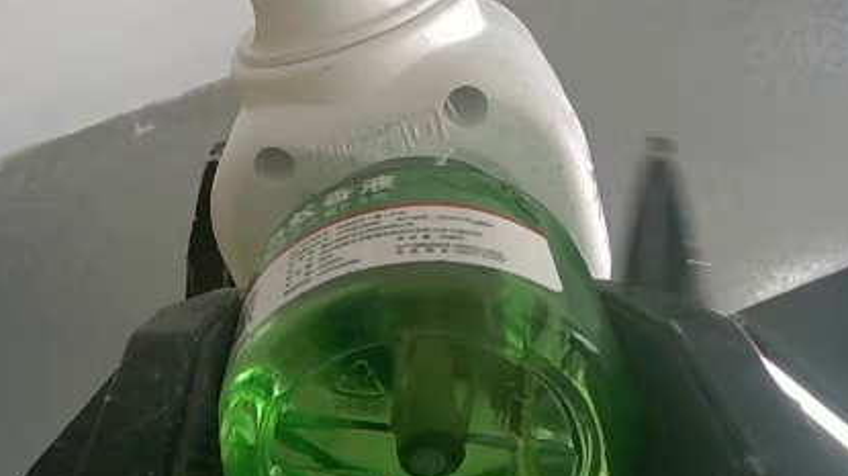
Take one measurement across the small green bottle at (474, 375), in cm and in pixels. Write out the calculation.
Real size ~ 3.8 cm
Edge pixels: (227, 375), (622, 375)
Size in the image = 622 - 227 = 395 px
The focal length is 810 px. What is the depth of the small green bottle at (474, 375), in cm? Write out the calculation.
Distance from the camera = focal length * real size / size in the image = 810 * 3.8 / 395 = 7.8 cm
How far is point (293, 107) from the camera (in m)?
0.102
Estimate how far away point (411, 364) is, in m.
0.077
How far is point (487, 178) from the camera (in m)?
0.093
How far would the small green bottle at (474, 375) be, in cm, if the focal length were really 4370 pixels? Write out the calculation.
Distance from the camera = focal length * real size / size in the image = 4370 * 3.8 / 395 = 42.0 cm
